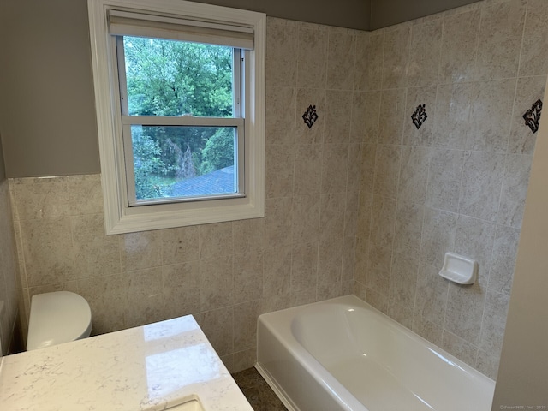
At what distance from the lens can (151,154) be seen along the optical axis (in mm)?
1968

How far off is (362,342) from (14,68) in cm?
244

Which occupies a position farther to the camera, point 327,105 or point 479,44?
point 327,105

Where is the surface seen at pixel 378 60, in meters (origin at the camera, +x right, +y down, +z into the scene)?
(0.65, -0.90, 2.31)

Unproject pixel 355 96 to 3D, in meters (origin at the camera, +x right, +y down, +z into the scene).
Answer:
(0.53, -0.71, 2.40)

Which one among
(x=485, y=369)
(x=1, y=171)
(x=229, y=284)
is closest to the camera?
(x=1, y=171)

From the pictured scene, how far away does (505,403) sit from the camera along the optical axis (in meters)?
1.11

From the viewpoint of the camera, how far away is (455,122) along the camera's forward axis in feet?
6.20

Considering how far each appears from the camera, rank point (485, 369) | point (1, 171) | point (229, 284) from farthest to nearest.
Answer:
1. point (229, 284)
2. point (485, 369)
3. point (1, 171)

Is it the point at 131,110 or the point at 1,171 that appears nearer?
the point at 1,171

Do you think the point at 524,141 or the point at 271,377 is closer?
the point at 524,141

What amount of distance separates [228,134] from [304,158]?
1.64 ft

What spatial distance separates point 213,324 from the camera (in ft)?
7.40

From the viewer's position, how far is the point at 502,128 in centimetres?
169

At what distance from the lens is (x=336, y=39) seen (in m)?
2.26

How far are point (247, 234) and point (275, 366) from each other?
2.68 ft

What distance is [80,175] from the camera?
5.78ft

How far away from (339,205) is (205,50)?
127cm

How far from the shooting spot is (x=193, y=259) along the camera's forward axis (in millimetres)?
2113

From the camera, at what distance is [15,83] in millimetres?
1575

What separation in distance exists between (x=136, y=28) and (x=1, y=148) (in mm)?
798

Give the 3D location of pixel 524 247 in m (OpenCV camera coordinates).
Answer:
(0.68, 0.11, 1.01)

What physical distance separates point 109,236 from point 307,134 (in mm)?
1270
